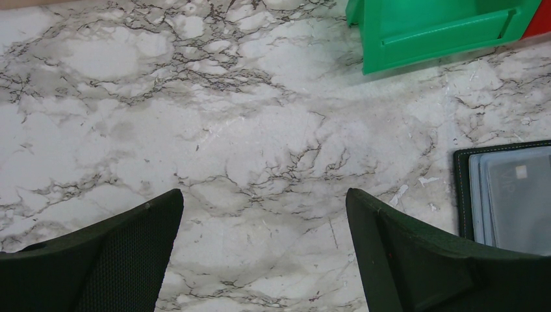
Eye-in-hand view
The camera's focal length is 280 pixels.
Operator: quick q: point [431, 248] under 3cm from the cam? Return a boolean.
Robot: false
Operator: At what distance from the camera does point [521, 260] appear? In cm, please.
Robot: approx. 4.4cm
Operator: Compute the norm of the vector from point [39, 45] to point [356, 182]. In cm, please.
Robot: approx. 35.2cm
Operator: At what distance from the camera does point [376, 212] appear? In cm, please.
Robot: approx. 10.7cm
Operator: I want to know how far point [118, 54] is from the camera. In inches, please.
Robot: approx. 11.1in
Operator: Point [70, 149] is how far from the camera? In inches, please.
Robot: approx. 11.6in
